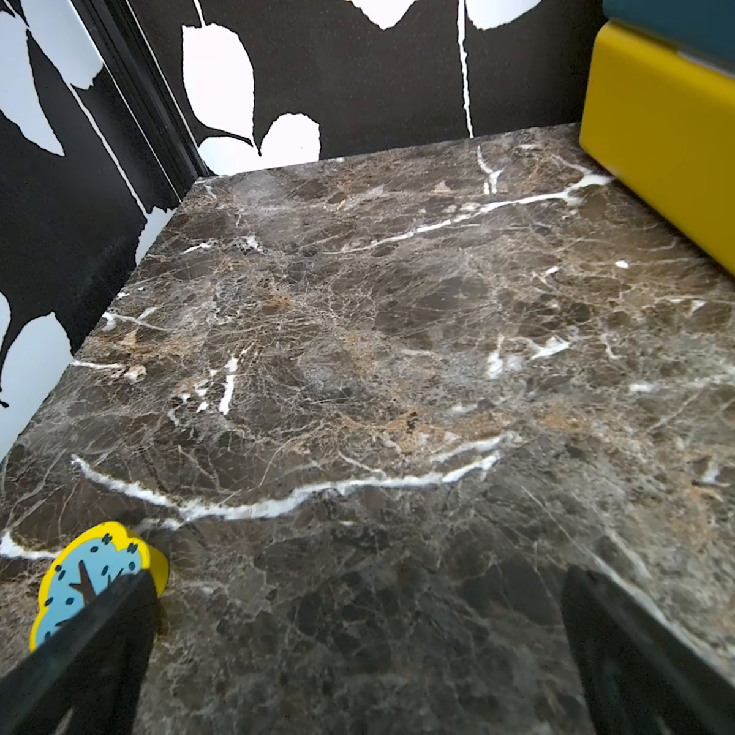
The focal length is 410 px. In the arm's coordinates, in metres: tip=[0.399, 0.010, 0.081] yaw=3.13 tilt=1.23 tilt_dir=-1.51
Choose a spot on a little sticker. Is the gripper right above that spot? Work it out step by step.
Little sticker: at (84, 578)
Where the gripper would land: (399, 651)
Gap right in the picture ≈ -0.124 m
Gap up in the picture ≈ 0.025 m
Picture right, in the arm's axes = (cos(yaw), sin(yaw)) = (cos(3.13), sin(3.13)) = (-1.000, 0.012)
Picture up, in the arm's axes = (-sin(yaw), cos(yaw)) = (-0.012, -1.000)
Move = gap right × picture right + gap up × picture up = -0.124 × (-1.000, 0.012) + 0.025 × (-0.012, -1.000) = (0.124, -0.026) m
New position = tip + move = (0.399, 0.010) + (0.124, -0.026) = (0.523, -0.016) m
Length of the move = √(0.124² + (-0.026)²) = 0.127 m
Lined up (within 0.02 m)? 0.127 ≥ 0.02, so no
